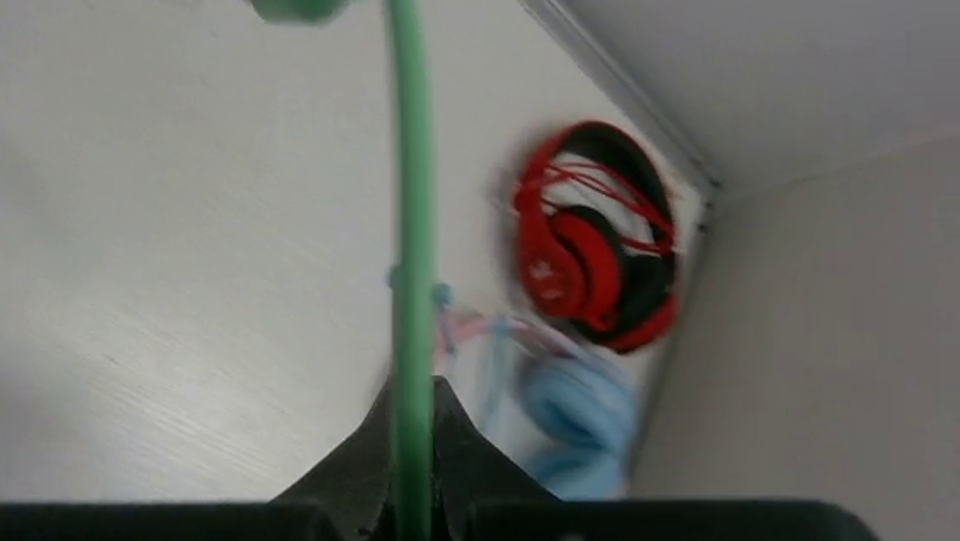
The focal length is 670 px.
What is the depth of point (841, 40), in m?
0.562
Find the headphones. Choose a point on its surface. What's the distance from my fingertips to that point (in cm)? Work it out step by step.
Where the fingertips would meet: pixel (413, 386), depth ≈ 14.9 cm
Headphones: pixel (594, 277), depth ≈ 49.0 cm
Forward = object depth - fingertip depth = 49.0 - 14.9 = 34.1 cm
Right of the fingertips ≈ 12.7 cm
Down from the fingertips ≈ -2.6 cm
Total distance = sqrt(forward^2 + right^2 + down^2) = sqrt(34.1^2 + 12.7^2 + (-2.6)^2) = 36.5 cm
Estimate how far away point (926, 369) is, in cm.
49.7
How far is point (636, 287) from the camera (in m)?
0.517
